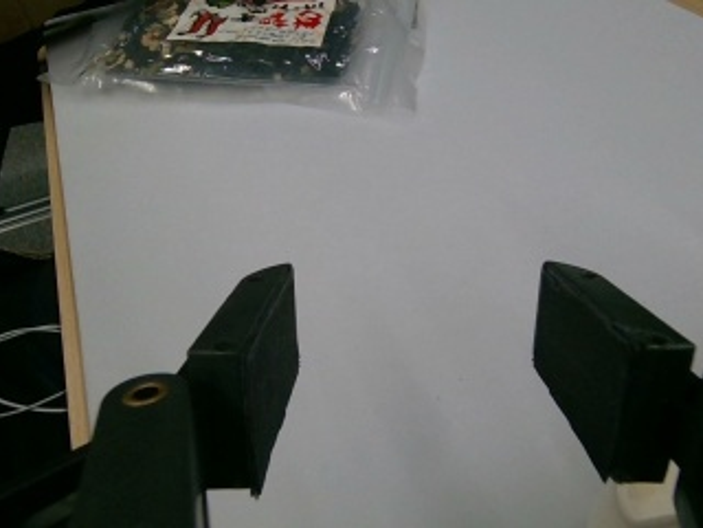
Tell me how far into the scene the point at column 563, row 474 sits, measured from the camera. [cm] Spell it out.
eighteen centimetres
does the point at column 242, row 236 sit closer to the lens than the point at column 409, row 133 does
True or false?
true
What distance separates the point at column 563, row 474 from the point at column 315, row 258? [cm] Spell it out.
fifteen centimetres
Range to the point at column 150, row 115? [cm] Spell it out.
thirty-five centimetres
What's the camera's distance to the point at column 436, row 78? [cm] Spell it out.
thirty-five centimetres
